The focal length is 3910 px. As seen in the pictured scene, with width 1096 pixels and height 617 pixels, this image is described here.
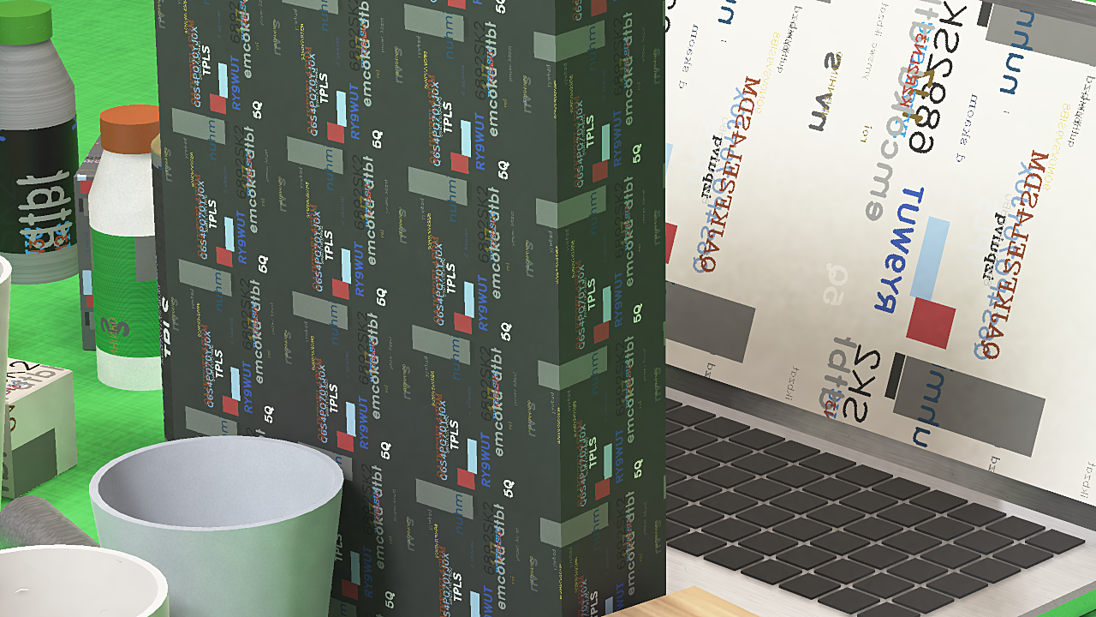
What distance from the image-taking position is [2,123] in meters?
1.774

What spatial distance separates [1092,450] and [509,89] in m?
0.343

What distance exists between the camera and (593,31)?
1243mm

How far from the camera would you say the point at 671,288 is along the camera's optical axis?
1.632 m

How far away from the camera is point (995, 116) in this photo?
1527 millimetres

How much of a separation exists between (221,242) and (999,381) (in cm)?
33.2

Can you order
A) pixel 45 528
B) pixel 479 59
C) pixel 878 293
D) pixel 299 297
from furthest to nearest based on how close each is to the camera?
pixel 878 293 > pixel 45 528 > pixel 299 297 > pixel 479 59

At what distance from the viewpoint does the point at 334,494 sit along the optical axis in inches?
51.38

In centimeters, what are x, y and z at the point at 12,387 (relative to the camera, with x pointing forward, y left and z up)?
(155.3, 21.2, -3.1)

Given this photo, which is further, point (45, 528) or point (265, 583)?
point (45, 528)

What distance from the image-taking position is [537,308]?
4.149 ft

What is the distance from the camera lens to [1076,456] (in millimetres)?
1486

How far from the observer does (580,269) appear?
1263 millimetres

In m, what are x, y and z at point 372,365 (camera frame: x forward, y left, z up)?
(1.322, 0.059, -0.019)

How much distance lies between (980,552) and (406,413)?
258 millimetres

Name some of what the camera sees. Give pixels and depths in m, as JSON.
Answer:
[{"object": "laptop", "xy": [882, 306], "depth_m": 1.556}]

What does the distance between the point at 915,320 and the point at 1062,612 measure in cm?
16.8
